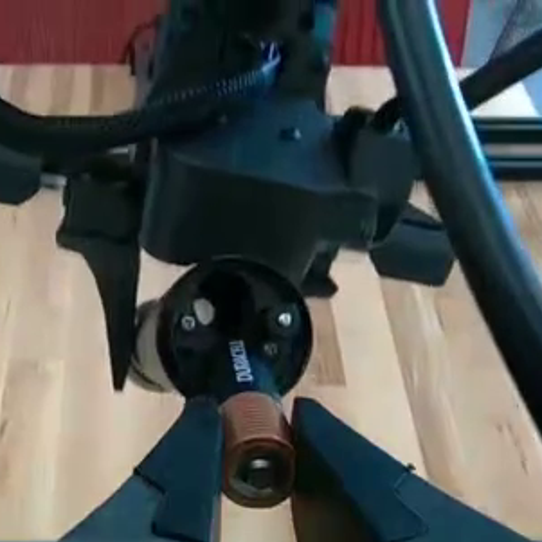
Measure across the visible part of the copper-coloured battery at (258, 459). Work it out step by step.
Actual size ≈ 2.0 cm
Endpoints: (258, 393), (258, 506)
Apparent size = 506 − 393 = 113 px
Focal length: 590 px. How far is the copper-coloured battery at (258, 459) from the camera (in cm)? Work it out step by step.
Distance from the camera = focal length × actual size ÷ apparent size = 590 × 2.0 ÷ 113 = 10.4 cm
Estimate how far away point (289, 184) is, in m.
0.155
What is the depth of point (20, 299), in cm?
48.4
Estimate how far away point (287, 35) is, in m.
0.165
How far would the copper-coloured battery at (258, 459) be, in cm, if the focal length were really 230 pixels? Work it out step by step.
Distance from the camera = focal length × actual size ÷ apparent size = 230 × 2.0 ÷ 113 = 4.1 cm
